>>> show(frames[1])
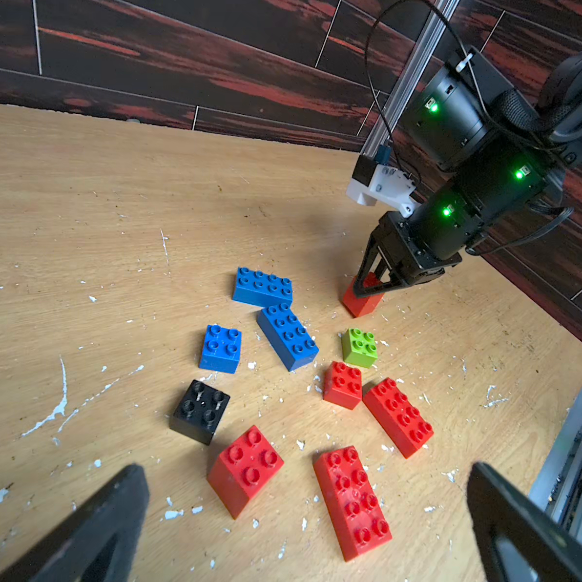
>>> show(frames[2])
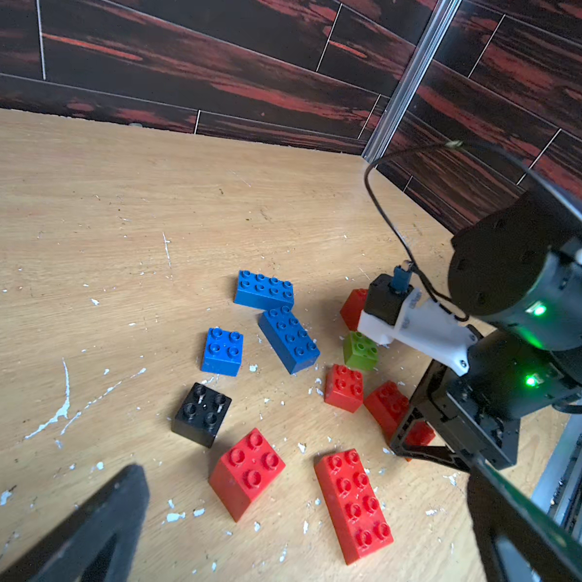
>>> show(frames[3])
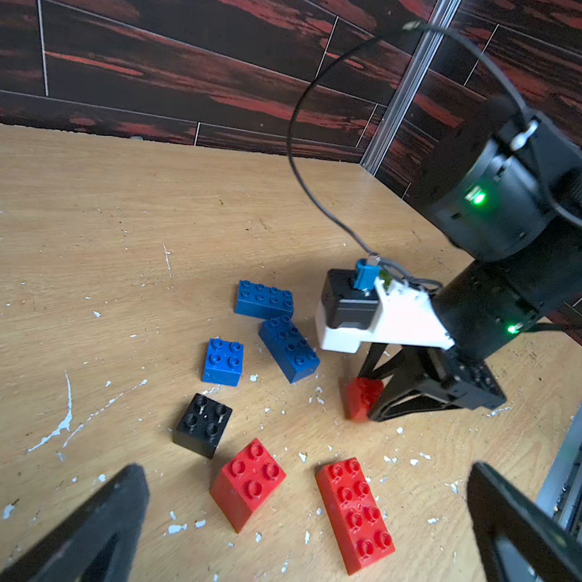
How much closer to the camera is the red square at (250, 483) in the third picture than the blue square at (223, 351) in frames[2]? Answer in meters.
0.074

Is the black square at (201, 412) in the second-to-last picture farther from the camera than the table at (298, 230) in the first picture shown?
No

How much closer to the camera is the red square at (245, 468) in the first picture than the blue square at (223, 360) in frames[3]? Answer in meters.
0.078

